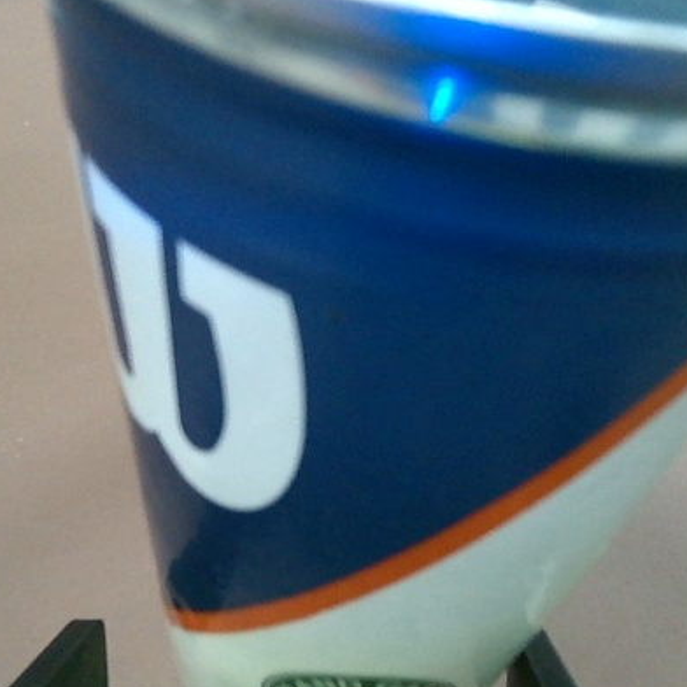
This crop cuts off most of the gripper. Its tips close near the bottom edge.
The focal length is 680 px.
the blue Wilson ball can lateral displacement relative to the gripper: Right: 2.3 centimetres.
